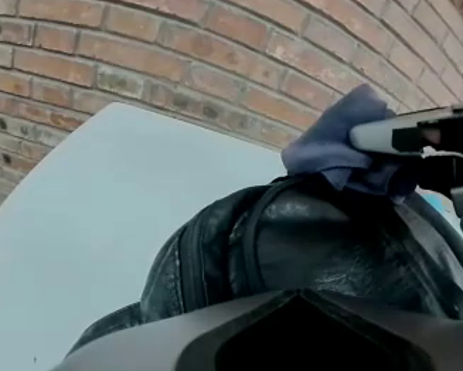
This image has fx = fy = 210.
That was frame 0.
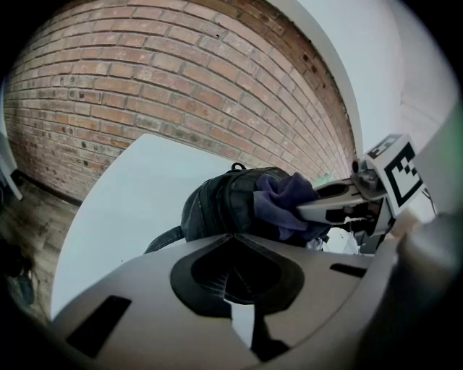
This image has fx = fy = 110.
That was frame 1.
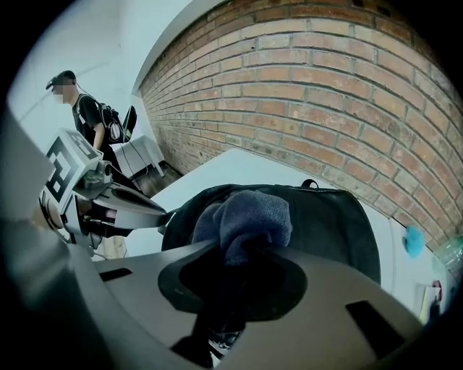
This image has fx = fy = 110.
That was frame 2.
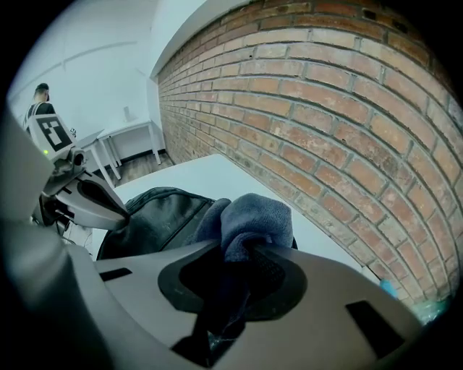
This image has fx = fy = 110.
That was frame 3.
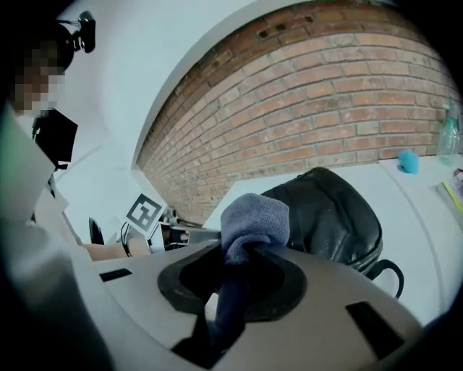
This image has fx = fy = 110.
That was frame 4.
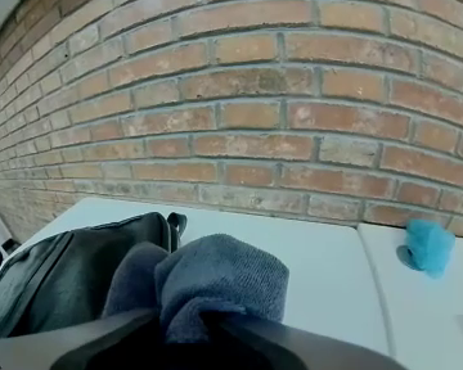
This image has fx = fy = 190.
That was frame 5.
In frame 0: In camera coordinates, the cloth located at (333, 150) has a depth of 181 millimeters.
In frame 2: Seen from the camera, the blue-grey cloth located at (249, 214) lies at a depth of 91 millimeters.
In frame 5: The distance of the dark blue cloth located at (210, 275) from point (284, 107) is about 333 millimeters.
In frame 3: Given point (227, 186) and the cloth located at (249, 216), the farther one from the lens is point (227, 186).
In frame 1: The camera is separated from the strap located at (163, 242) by 128 millimeters.
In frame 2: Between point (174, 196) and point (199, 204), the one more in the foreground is point (199, 204).
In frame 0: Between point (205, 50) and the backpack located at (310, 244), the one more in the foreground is the backpack located at (310, 244).
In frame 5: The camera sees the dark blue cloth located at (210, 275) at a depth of 90 millimeters.
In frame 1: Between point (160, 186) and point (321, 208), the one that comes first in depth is point (321, 208).
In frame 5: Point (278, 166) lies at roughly 396 millimeters from the camera.
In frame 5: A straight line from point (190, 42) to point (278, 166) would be 285 millimeters long.
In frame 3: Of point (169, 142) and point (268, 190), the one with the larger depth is point (169, 142).
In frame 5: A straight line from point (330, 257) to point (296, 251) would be 65 millimeters long.
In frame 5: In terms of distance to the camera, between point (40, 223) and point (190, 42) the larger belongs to point (40, 223).
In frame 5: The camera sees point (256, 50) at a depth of 314 millimeters.
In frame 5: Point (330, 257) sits 337 millimeters from the camera.
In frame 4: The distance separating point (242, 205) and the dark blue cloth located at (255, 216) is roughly 15 millimeters.
